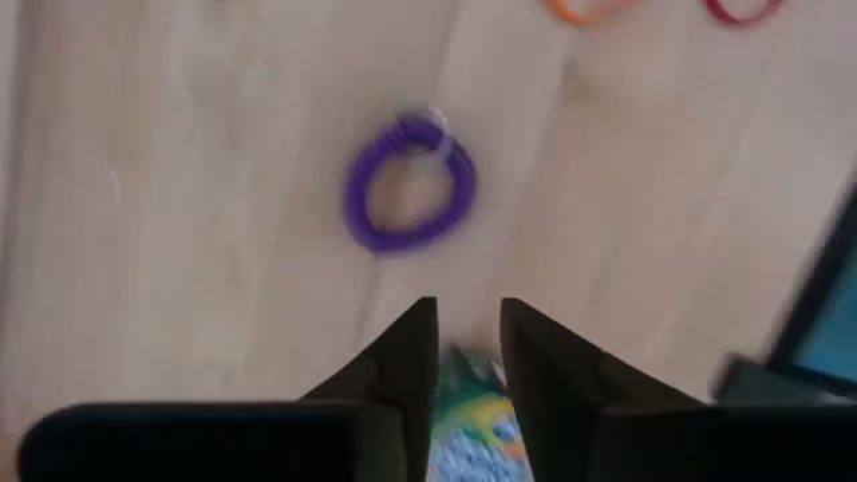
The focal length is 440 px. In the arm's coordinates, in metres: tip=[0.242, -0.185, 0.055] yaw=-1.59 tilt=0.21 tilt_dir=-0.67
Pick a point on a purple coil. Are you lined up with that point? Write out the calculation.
Purple coil: pixel (415, 131)
Where the gripper would land: (435, 259)
Gap right in the picture ≈ -0.008 m
Gap up in the picture ≈ 0.051 m
Picture right, in the arm's axes = (cos(yaw), sin(yaw)) = (cos(-1.59), sin(-1.59)) = (-0.019, -1.000)
Picture up, in the arm's axes = (-sin(yaw), cos(yaw)) = (1.000, -0.019)
Move = gap right * picture right + gap up * picture up = -0.008 * (-0.019, -1.000) + 0.051 * (1.000, -0.019) = (0.051, 0.007) m
Target = tip + move = (0.242, -0.185) + (0.051, 0.007) = (0.293, -0.178) m
Distance to move = sqrt(0.051^2 + 0.007^2) = 0.051 m
Lined up (within 0.02 m)? 0.051 >= 0.02, so no
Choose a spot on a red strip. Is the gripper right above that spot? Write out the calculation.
Red strip: pixel (725, 19)
Where the gripper would land: (435, 259)
Gap right in the picture ≈ 0.114 m
Gap up in the picture ≈ 0.094 m
Picture right, in the arm's axes = (cos(yaw), sin(yaw)) = (cos(-1.59), sin(-1.59)) = (-0.019, -1.000)
Picture up, in the arm's axes = (-sin(yaw), cos(yaw)) = (1.000, -0.019)
Move = gap right * picture right + gap up * picture up = 0.114 * (-0.019, -1.000) + 0.094 * (1.000, -0.019) = (0.092, -0.116) m
Target = tip + move = (0.242, -0.185) + (0.092, -0.116) = (0.334, -0.301) m
Distance to move = sqrt(0.092^2 + (-0.116)^2) = 0.148 m
Lined up (within 0.02 m)? 0.148 >= 0.02, so no
